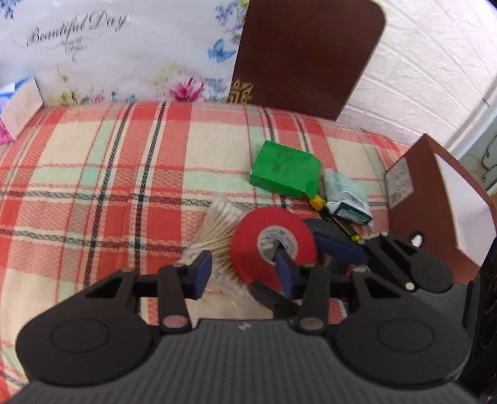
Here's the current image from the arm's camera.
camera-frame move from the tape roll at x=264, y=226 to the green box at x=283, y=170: 3 centimetres right, 5 centimetres up and 6 centimetres forward
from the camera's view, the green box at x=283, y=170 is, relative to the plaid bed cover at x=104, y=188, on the right.
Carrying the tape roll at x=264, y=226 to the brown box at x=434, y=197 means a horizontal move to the right in the frame.
